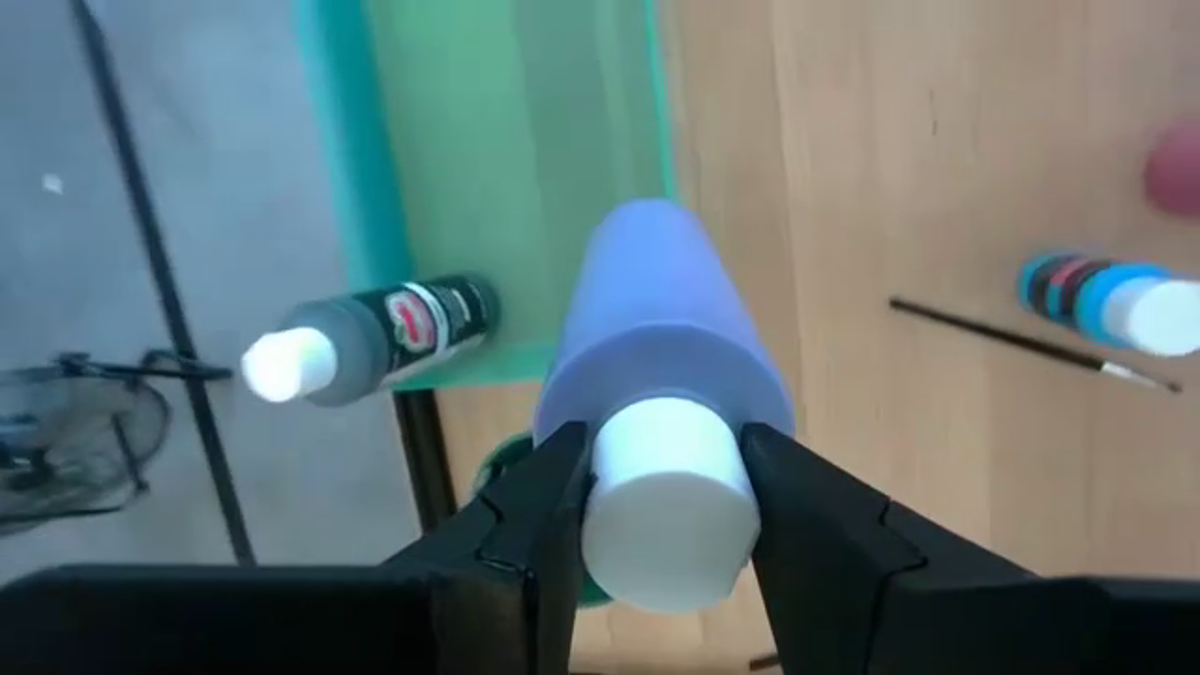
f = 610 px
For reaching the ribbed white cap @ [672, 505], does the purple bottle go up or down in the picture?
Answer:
down
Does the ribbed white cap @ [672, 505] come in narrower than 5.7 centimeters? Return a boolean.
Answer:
True
